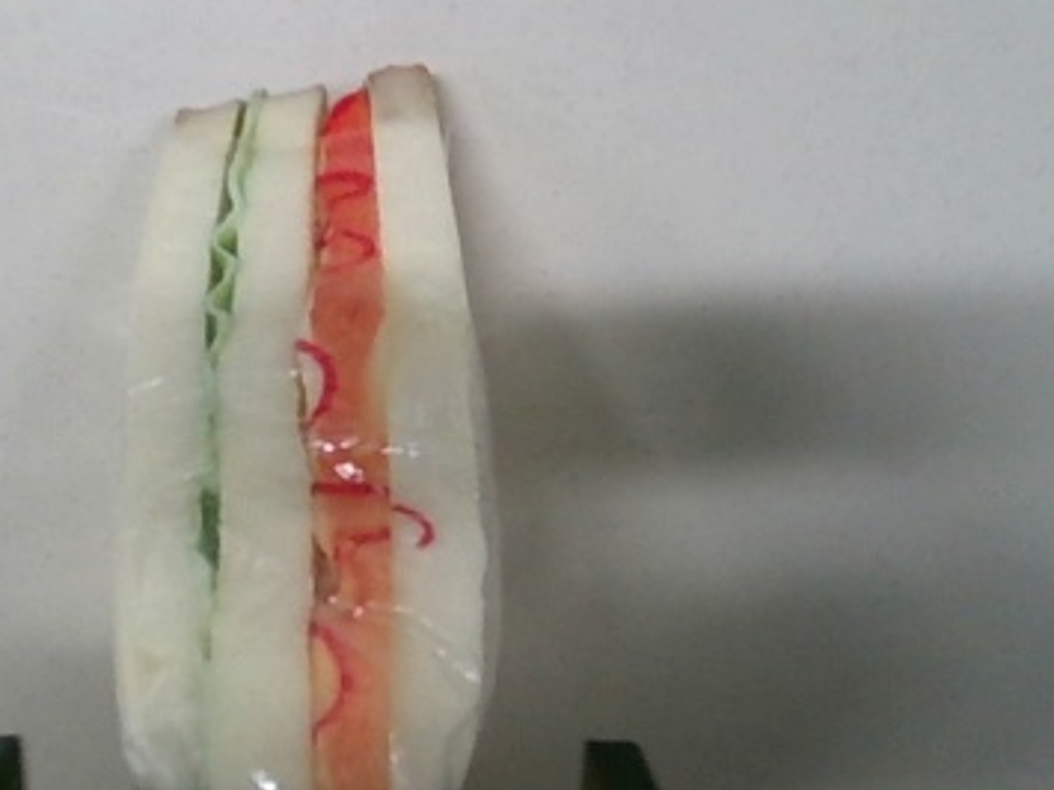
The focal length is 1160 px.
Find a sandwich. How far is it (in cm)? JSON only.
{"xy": [310, 568], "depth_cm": 14.6}
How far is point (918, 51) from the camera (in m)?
0.194
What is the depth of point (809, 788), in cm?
22.7
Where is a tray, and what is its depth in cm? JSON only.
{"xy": [921, 66], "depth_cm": 19.4}
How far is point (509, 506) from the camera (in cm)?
21.8
